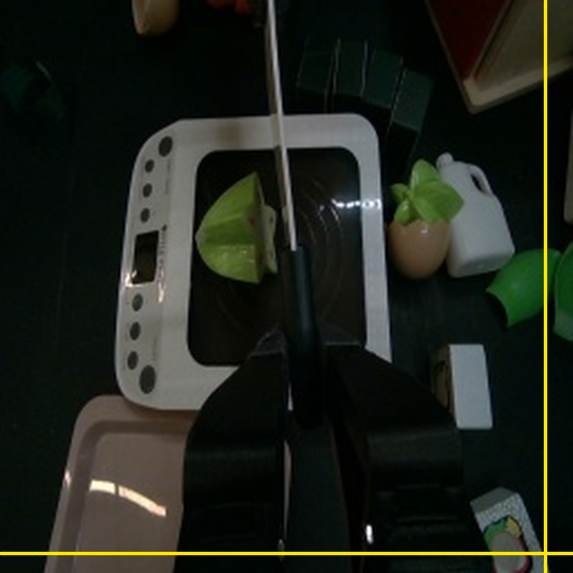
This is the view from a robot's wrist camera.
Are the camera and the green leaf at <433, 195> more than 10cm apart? yes
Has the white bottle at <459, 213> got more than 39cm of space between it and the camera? no
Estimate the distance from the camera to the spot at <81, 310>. Roughly 25.6cm.
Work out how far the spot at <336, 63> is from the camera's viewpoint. It's roughly 24.3cm from the lens.
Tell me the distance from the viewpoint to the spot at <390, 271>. 25.1cm.
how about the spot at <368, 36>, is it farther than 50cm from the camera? no
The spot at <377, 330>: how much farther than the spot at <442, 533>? Approximately 14.5cm.
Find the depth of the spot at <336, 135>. Somewhere near 23.8cm.
